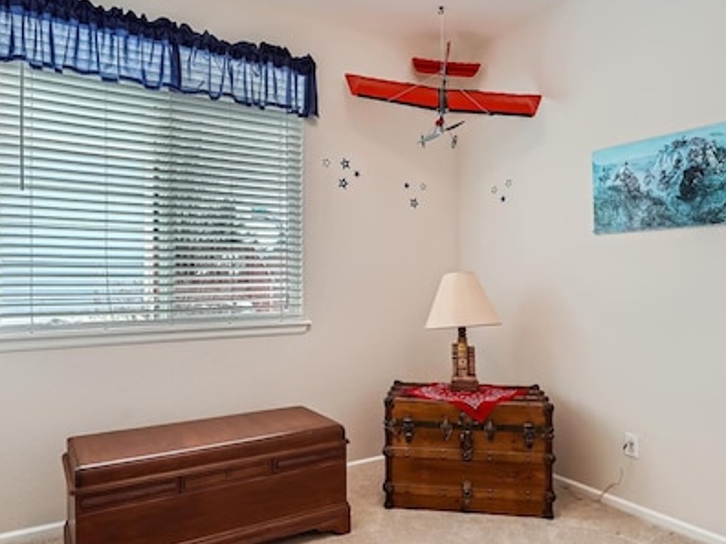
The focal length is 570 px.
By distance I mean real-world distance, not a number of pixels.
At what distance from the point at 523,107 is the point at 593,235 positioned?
0.84 meters

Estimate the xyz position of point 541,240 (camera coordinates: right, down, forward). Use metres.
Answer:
(1.04, -0.18, 3.31)

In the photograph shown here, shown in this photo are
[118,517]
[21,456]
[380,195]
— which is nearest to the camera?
[118,517]

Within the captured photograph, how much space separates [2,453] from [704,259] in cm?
320

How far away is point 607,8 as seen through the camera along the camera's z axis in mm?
2950

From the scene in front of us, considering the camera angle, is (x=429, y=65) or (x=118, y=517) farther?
(x=429, y=65)

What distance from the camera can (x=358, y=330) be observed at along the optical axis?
352 centimetres

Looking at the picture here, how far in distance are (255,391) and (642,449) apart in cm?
199

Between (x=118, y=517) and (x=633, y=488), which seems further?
(x=633, y=488)

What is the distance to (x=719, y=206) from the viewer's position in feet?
8.06

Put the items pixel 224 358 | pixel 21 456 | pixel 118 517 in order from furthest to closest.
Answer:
pixel 224 358, pixel 21 456, pixel 118 517

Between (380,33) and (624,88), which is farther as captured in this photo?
(380,33)

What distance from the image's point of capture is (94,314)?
2.72 m

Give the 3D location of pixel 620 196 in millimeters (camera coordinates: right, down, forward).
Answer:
(1290, -375, 2859)

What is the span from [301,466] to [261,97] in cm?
192

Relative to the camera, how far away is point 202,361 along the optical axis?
299 cm

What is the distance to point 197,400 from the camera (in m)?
2.96

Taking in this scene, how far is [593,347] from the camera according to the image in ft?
9.91

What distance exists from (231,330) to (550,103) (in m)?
2.18

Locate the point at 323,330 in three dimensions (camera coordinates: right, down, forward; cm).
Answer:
(-23, 35, 339)

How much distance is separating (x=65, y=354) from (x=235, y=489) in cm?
102

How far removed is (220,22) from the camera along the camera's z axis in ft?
10.0

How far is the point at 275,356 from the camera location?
10.5 ft
